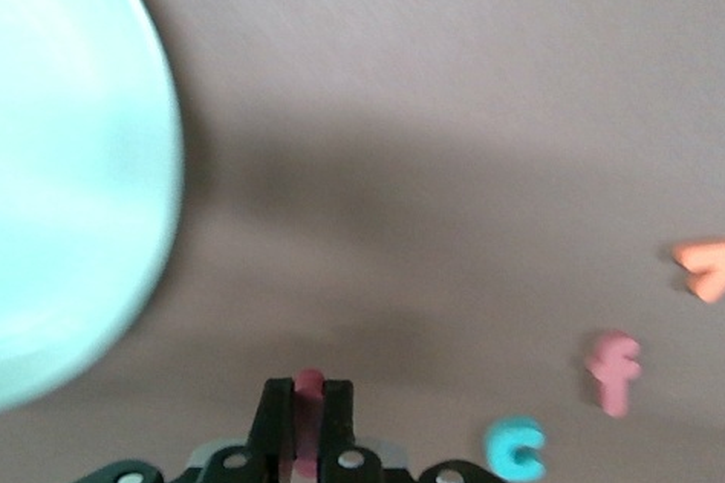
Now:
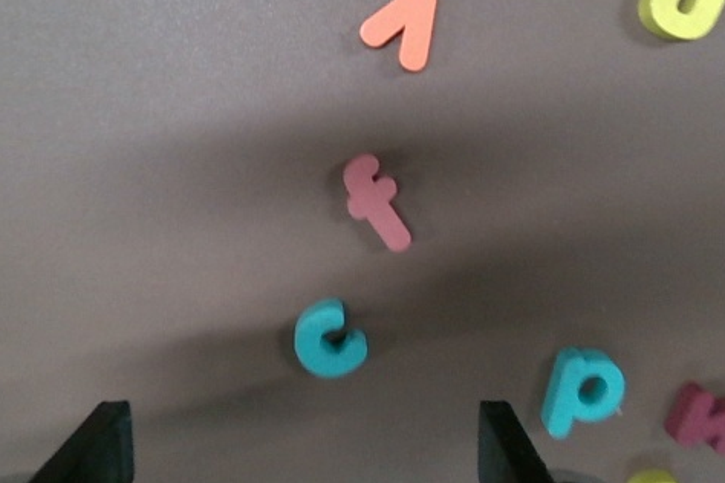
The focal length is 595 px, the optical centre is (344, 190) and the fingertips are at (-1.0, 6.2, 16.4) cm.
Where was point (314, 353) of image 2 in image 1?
[500, 453]
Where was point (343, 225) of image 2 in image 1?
[578, 373]
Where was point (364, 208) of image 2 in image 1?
[605, 375]
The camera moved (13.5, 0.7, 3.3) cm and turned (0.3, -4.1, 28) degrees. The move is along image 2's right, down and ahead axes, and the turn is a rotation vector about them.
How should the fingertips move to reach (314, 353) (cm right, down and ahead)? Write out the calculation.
In image 1: (500, 453)
Lens distortion: small
With the camera's turn undone = (500, 453) rotated by (-0.3, 4.1, -28) degrees = (656, 347)
Parallax in x = 656 - 314 = 342 px
Pixels from centre = 656 - 344 = 312 px
Depth = (focal length * move right - pixels from centre * move ahead) / parallax = (595 * 13.5 - 312 * 3.3) / 342 = (8032.5 - 1029.6) / 342 = 7002.9 / 342 = 20.5 cm
Right of the camera = (x - centre x) * depth / focal length = (314 - 344) * 20.5 / 595 = -1.0 cm
Down from the camera = (y - centre y) * depth / focal length = (353 - 190) * 20.5 / 595 = 5.6 cm
From the fingertips = (right, down, depth) - fingertips = (-1.0, 5.6, 20.5) - (-1.0, 6.2, 16.4) = (0.0, -0.6, 4.1) cm
Between the fingers? no
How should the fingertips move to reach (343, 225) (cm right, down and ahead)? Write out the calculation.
In image 1: (578, 373)
Lens distortion: small
With the camera's turn undone = (578, 373) rotated by (-0.3, 4.1, -28) degrees = (690, 236)
Parallax in x = 690 - 343 = 347 px
Pixels from centre = 690 - 344 = 346 px
Depth = (focal length * move right - pixels from centre * move ahead) / parallax = (595 * 13.5 - 346 * 3.3) / 347 = (8032.5 - 1141.8) / 347 = 6890.7 / 347 = 19.9 cm
Right of the camera = (x - centre x) * depth / focal length = (343 - 344) * 19.9 / 595 = 0.0 cm
Down from the camera = (y - centre y) * depth / focal length = (225 - 190) * 19.9 / 595 = 1.2 cm
From the fingertips = (right, down, depth) - fingertips = (0.0, 1.2, 19.9) - (-1.0, 6.2, 16.4) = (1.0, -5.0, 3.5) cm
Between the fingers? no
